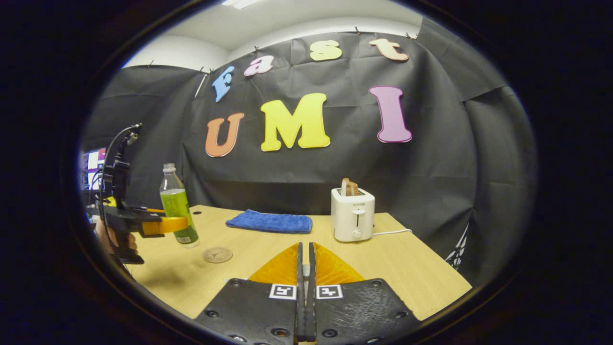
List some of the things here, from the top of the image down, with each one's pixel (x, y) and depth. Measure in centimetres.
1. blue letter: [220, 84]; 81.2 cm
2. yellow letter: [307, 115]; 65.0 cm
3. purple letter: [393, 129]; 52.0 cm
4. orange letter: [212, 148]; 79.7 cm
5. white toaster: [352, 216]; 41.5 cm
6. blue towel: [250, 219]; 58.8 cm

